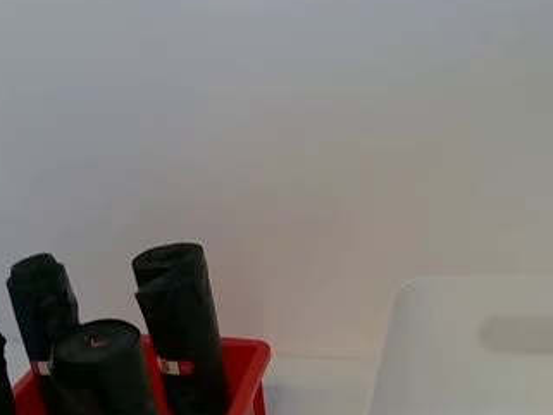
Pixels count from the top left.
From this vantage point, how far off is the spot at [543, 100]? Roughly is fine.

50 cm

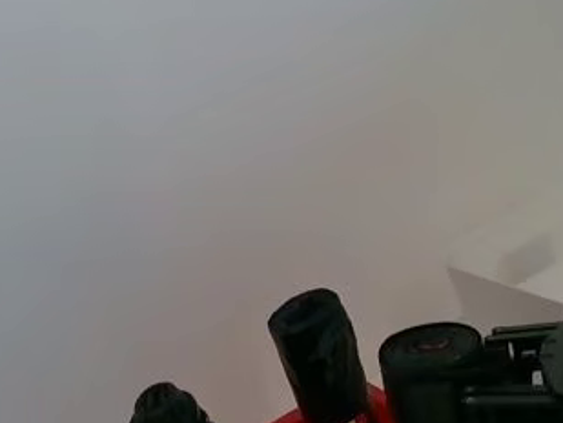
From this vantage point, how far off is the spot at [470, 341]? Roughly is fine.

30 cm

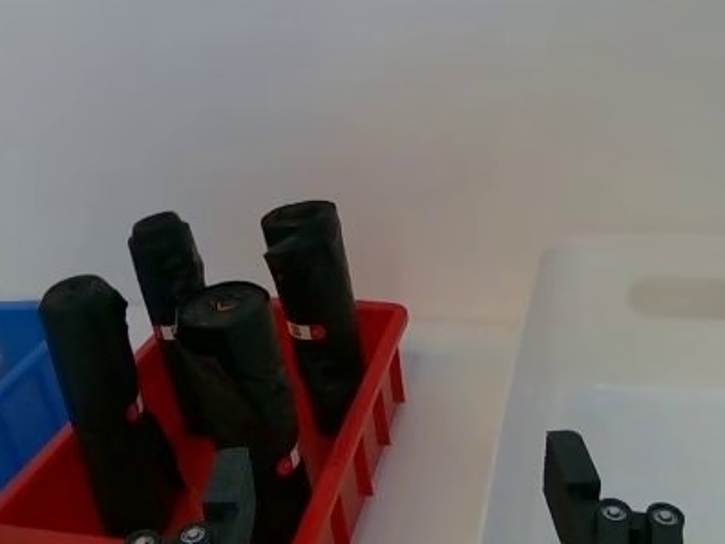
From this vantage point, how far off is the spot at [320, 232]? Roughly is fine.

43 cm

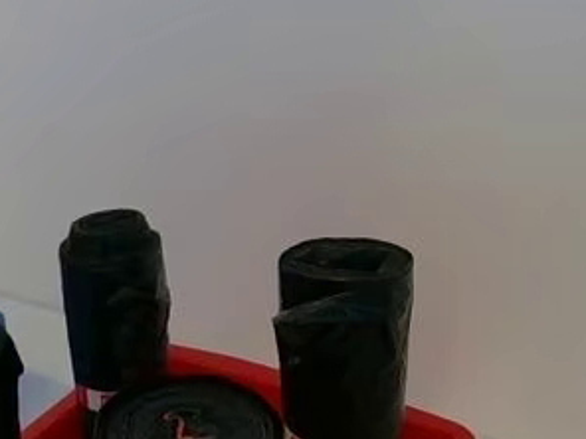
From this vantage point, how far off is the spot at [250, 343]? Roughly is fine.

50 cm

